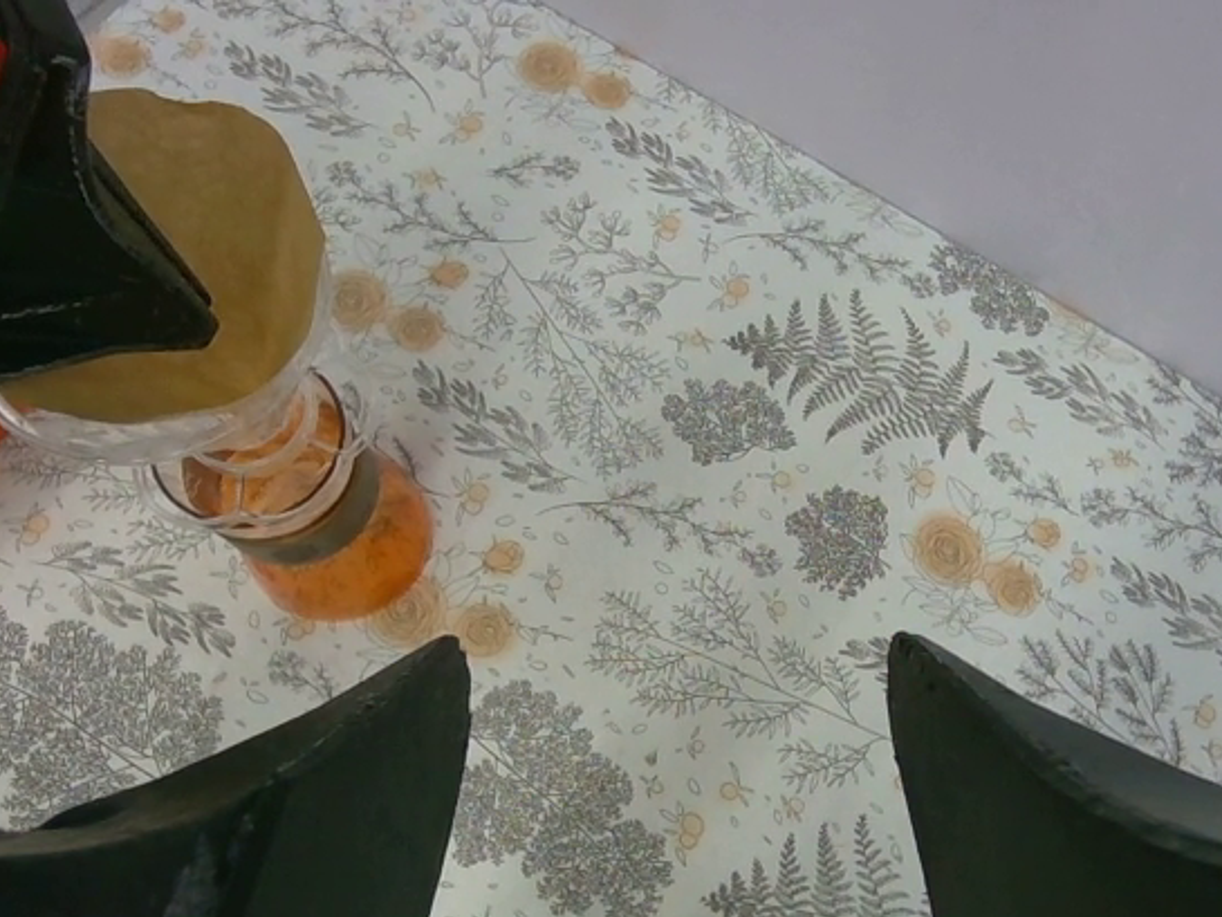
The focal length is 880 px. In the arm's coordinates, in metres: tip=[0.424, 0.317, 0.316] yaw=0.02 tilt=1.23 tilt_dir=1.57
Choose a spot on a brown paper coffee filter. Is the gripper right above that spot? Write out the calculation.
Brown paper coffee filter: at (209, 169)
Going straight down, the gripper lands at: (637, 802)
Gap right in the image ≈ -0.129 m
Gap up in the image ≈ 0.155 m
Image right, in the arm's axes = (cos(yaw), sin(yaw)) = (cos(0.02), sin(0.02)) = (1.000, 0.020)
Image up, in the arm's axes = (-sin(yaw), cos(yaw)) = (-0.020, 1.000)
Move = gap right · image right + gap up · image up = -0.129 · (1.000, 0.020) + 0.155 · (-0.020, 1.000) = (-0.132, 0.152) m
Goal = tip + move = (0.424, 0.317) + (-0.132, 0.152) = (0.292, 0.469) m
Length of the move = √((-0.132)² + 0.152²) = 0.201 m
Lined up (within 0.02 m)? 0.201 ≥ 0.02, so no
